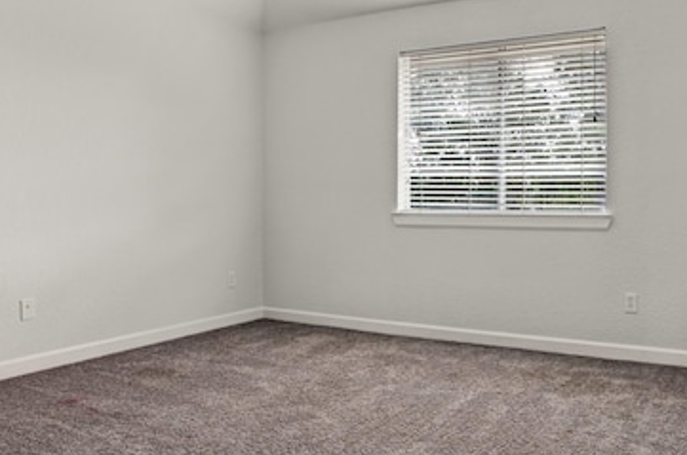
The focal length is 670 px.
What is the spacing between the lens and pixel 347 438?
2.60m

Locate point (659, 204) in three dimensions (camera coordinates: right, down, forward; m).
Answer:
(1.83, -0.13, 3.72)

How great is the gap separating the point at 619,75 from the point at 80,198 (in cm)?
325

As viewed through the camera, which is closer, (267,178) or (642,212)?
(642,212)

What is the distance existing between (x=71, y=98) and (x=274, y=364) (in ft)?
6.32

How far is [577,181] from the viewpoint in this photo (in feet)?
13.3

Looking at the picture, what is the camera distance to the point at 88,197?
4113 mm

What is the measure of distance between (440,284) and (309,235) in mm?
1156

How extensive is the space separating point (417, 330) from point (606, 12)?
2381 millimetres

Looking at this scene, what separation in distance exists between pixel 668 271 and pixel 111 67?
11.6 feet

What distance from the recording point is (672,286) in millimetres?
3683

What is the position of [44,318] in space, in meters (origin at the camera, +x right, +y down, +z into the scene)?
(-1.64, 0.51, 3.87)

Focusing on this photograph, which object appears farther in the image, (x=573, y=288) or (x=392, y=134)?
(x=392, y=134)

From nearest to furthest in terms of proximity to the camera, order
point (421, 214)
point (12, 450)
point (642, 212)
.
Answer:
1. point (12, 450)
2. point (642, 212)
3. point (421, 214)

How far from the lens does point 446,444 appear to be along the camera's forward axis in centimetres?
252

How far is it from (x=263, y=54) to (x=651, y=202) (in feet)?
10.3

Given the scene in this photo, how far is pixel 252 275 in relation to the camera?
5318mm

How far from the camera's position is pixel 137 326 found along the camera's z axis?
4.44 meters

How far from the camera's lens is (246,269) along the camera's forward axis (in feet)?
17.3

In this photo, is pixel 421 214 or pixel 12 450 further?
pixel 421 214

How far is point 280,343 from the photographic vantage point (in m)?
4.42

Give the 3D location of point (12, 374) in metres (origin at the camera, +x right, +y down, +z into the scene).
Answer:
(-1.72, 0.77, 3.68)

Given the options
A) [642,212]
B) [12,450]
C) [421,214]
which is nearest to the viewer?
[12,450]
